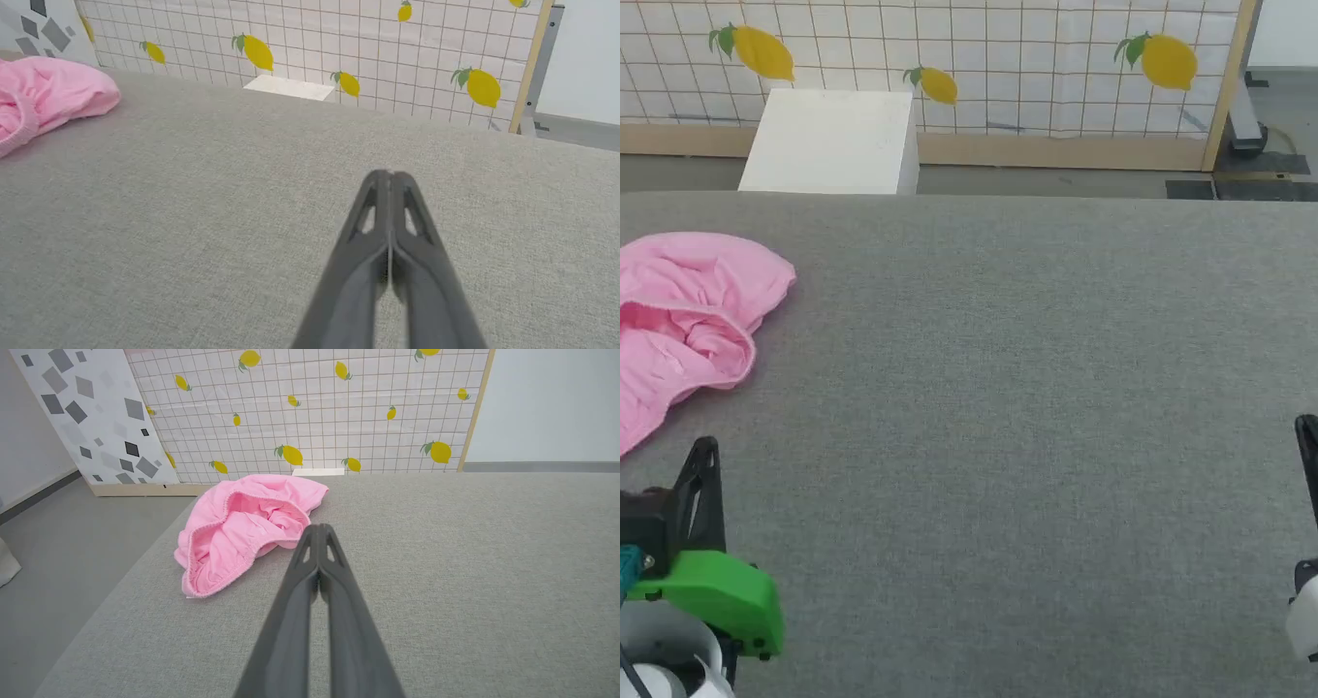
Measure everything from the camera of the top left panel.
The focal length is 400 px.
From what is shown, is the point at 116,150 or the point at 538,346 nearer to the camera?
the point at 538,346

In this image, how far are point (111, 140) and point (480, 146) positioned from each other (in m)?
0.38

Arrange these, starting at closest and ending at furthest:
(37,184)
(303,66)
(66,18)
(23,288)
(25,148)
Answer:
(23,288) < (37,184) < (25,148) < (303,66) < (66,18)

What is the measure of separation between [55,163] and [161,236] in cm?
15.9

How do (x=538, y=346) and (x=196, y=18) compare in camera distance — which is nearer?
(x=538, y=346)

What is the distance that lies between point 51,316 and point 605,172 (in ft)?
1.53

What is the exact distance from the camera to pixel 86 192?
0.37m

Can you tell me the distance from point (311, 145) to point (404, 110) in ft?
2.03

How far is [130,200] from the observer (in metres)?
0.36

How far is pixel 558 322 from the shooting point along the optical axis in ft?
0.78

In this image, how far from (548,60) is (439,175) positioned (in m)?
0.79

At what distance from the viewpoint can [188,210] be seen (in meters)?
0.34

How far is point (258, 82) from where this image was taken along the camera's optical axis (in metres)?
1.07

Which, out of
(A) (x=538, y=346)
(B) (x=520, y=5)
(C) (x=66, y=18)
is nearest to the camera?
(A) (x=538, y=346)

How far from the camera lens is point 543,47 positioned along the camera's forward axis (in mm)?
904

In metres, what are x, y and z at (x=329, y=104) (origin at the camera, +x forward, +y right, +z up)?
(0.500, 0.025, 0.086)

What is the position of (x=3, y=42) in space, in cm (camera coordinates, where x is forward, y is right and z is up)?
(146.3, -101.6, 44.3)

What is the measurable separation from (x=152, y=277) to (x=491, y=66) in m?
0.80

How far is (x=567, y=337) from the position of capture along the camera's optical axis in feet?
0.76

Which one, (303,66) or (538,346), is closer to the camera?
(538,346)

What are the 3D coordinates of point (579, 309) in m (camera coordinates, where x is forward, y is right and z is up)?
(0.243, 0.175, -0.089)

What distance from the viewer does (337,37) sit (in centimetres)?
95.1

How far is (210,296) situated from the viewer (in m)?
0.28
